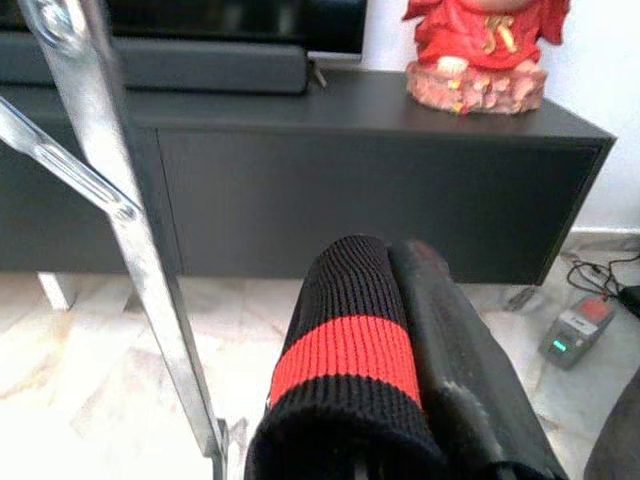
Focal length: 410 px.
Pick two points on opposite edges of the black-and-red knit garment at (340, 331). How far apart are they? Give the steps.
Physical size ≈ 3.9 cm
Edge pixels: (339, 241), (342, 449)
Size in the image = sqrt((342 - 339)^2 + (449 - 241)^2) = 208 px
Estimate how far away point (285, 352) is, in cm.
6.6
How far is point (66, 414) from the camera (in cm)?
84.3
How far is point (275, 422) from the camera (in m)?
0.062
